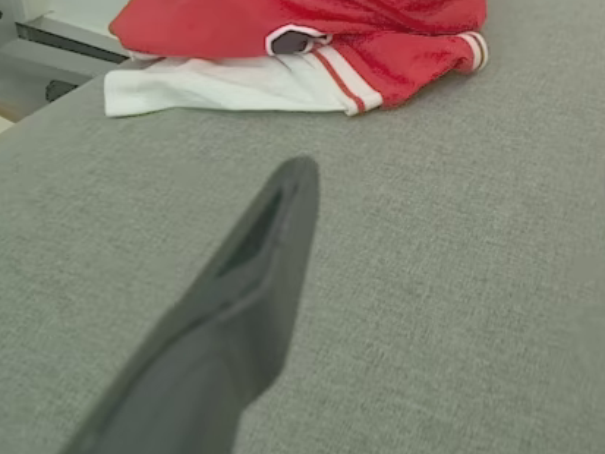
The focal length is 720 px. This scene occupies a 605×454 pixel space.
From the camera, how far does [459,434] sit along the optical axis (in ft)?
0.74

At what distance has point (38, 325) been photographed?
0.28 meters

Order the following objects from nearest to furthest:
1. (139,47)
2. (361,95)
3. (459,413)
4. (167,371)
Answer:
(167,371) → (459,413) → (361,95) → (139,47)

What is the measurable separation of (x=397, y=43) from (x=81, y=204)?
6.26 inches

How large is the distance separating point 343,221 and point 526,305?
0.08 meters

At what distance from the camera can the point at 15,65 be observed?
3.316 feet

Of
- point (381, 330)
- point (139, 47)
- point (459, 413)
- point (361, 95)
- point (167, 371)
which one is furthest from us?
point (139, 47)

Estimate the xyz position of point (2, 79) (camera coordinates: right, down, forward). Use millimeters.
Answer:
(-387, -197, 1029)

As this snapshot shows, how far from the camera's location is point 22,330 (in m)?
0.28

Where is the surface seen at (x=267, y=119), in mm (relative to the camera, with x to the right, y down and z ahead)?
(-15, -51, 344)

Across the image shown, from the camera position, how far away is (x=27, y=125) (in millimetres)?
379

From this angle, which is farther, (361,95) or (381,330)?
(361,95)

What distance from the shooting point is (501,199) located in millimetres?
288

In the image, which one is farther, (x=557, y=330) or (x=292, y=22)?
(x=292, y=22)

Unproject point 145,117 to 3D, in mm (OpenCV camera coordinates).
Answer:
(-72, -53, 363)

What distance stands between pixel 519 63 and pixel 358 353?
20.2 cm

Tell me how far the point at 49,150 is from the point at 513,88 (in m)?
0.22

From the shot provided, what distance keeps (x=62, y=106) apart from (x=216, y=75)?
0.274 ft

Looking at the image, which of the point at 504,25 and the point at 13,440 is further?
the point at 504,25

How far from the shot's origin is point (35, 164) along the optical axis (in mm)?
346

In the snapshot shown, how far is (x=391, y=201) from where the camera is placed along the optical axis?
0.29 meters

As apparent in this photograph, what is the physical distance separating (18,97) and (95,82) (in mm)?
683

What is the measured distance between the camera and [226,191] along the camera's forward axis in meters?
0.31
